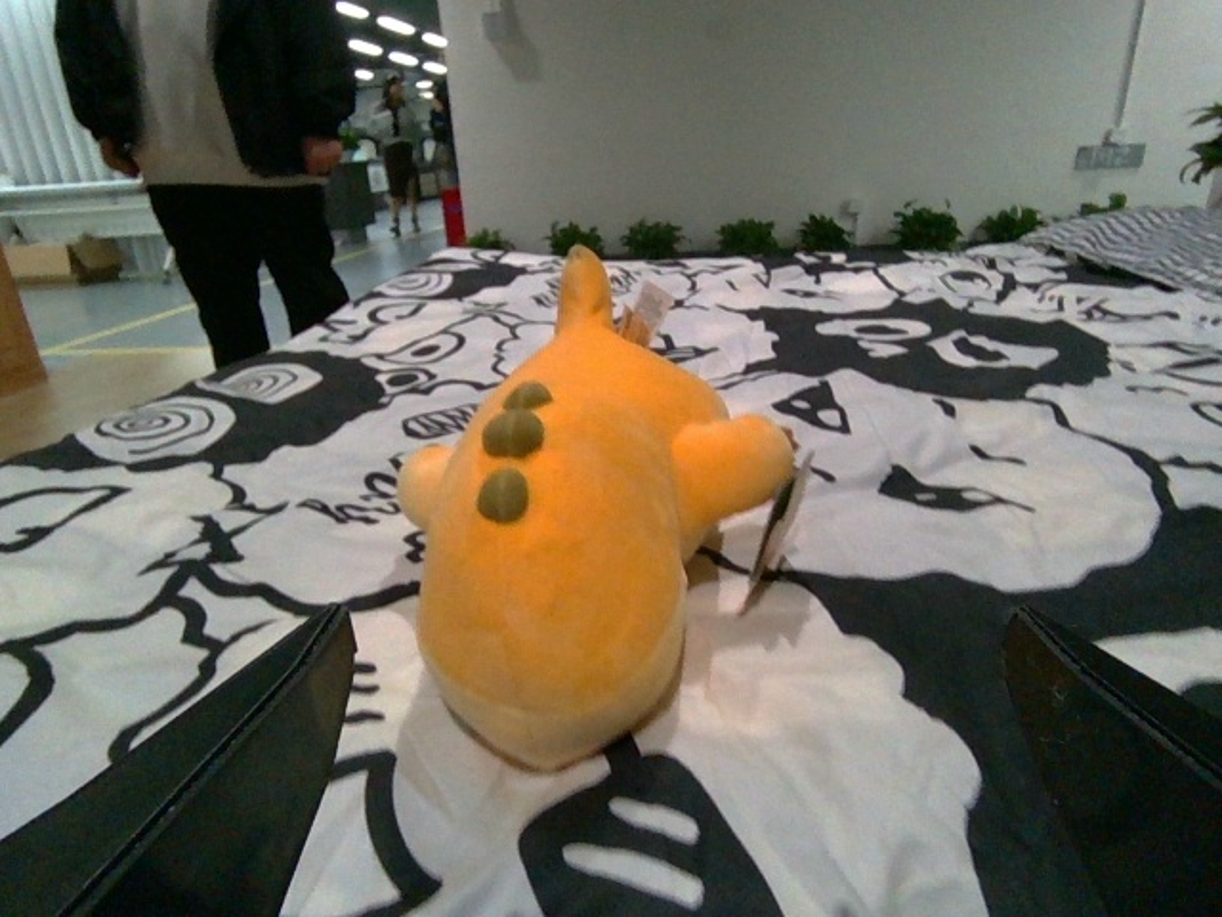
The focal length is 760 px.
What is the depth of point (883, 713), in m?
0.278
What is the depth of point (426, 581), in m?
0.272
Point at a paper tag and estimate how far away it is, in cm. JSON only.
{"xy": [642, 319], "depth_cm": 41.1}
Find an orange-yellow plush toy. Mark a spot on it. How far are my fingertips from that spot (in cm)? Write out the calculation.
Where the fingertips would meet: at (670, 637), depth ≈ 10.0 cm
Orange-yellow plush toy: at (592, 472), depth ≈ 26.7 cm
Ahead = object depth - fingertip depth = 26.7 - 10.0 = 16.7 cm
Right of the fingertips ≈ -1.4 cm
Down from the fingertips ≈ -2.0 cm
Total distance = √(ahead² + right² + down²) = √(16.7² + (-1.4)² + (-2.0)²) = 16.9 cm
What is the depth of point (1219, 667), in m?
0.297
